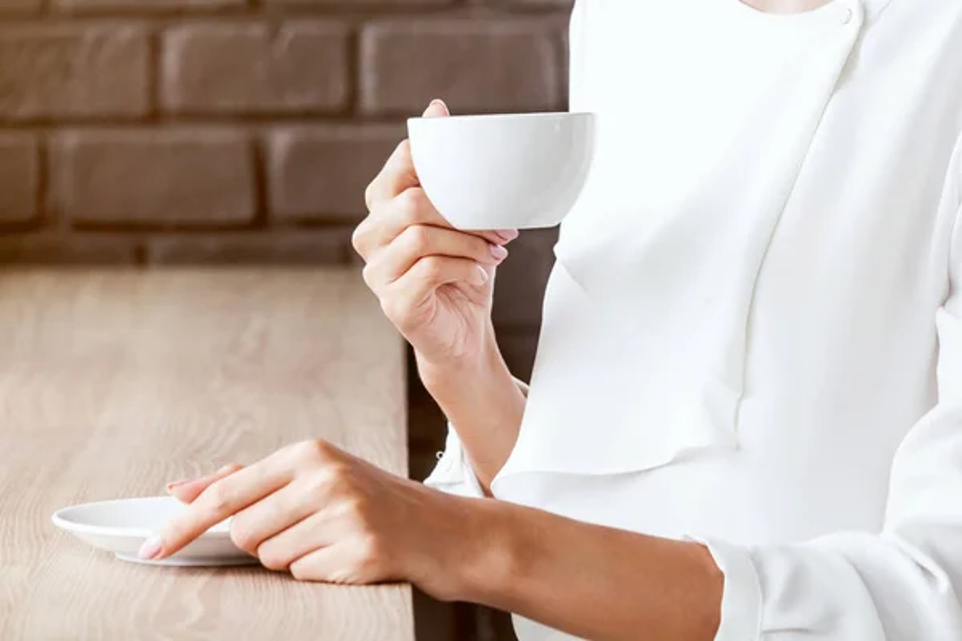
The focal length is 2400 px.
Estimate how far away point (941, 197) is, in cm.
141.5
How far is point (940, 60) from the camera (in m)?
1.421
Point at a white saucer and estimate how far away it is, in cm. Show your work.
Position in the image: (141, 526)
Edges: (55, 513), (255, 560)
Span in pixels = √((255 - 55)² + (560 - 513)²) = 205 px
True span ≈ 10.5 cm
Depth = focal length × true span / span in pixels = 2400 × 10.5 / 205 = 122.9 cm
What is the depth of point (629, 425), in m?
1.517
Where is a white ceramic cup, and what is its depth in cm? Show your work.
Position in the image: (502, 167)
Edges: (416, 169), (590, 165)
Span in pixels = √((590 - 416)² + (169 - 165)²) = 174 px
True span ≈ 9.3 cm
Depth = focal length × true span / span in pixels = 2400 × 9.3 / 174 = 128.3 cm
